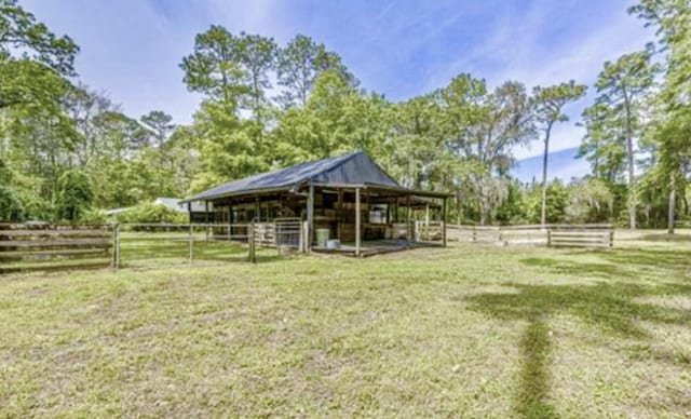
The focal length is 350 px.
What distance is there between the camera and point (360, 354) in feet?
10.3

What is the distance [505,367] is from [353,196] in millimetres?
12302

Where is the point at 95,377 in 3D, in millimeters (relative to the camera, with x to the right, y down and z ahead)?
(-1912, 1284, 2666)

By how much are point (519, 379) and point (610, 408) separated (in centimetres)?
56

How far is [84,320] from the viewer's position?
159 inches

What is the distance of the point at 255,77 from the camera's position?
85.1ft

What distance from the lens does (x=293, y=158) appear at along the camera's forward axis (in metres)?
23.7

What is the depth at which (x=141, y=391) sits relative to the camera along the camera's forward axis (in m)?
2.47

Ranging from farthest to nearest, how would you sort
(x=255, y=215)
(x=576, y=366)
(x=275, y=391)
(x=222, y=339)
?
(x=255, y=215) > (x=222, y=339) > (x=576, y=366) > (x=275, y=391)

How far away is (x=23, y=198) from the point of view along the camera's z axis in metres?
13.1

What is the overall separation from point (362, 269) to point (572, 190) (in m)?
30.2

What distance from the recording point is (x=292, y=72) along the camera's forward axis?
2712 cm

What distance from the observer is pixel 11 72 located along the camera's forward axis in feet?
37.7

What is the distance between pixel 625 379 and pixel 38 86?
1648 centimetres

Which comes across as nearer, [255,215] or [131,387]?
[131,387]

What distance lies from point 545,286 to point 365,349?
173 inches

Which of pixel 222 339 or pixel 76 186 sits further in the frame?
pixel 76 186

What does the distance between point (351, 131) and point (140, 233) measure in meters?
15.8

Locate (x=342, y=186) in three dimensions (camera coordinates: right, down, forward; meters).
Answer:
(-0.08, -0.73, 10.94)

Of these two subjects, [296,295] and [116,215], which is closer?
[296,295]

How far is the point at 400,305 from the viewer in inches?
190

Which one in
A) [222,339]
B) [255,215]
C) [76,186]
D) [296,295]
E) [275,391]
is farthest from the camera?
[255,215]

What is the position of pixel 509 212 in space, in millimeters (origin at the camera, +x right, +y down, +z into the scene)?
(15592, 257, 33219)
